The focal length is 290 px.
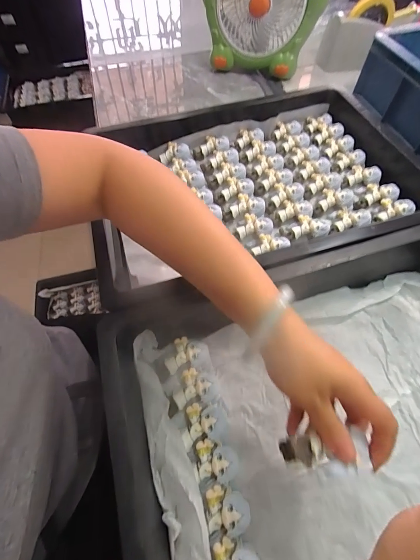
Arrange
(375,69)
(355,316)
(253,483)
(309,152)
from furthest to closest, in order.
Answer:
(375,69) > (309,152) > (355,316) > (253,483)

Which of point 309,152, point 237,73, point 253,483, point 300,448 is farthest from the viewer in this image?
point 237,73

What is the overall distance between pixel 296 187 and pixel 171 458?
1.191 feet

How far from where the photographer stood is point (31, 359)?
242 mm

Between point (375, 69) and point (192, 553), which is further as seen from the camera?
point (375, 69)

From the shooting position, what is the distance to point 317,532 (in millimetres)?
273

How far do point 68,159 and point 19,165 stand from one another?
5.1 cm

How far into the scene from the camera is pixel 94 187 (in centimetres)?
25.3

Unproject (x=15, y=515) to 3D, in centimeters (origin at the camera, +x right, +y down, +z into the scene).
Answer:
(-13.6, 16.3, 20.8)

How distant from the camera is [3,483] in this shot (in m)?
0.21

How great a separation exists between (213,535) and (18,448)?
179mm

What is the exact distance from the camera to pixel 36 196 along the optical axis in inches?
8.25

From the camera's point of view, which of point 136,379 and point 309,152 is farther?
point 309,152

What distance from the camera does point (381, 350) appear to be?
354 mm

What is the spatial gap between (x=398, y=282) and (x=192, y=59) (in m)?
0.77

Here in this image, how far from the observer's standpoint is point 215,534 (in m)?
0.27

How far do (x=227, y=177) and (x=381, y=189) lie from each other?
226 millimetres

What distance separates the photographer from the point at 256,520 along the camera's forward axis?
0.925 ft

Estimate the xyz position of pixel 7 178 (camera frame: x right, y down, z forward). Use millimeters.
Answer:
(-144, -73, 196)

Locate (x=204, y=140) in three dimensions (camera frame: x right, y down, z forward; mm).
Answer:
(-9, -241, 479)

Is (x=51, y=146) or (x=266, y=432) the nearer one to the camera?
(x=51, y=146)

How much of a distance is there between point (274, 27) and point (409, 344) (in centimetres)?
67.2

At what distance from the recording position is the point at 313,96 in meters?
0.48
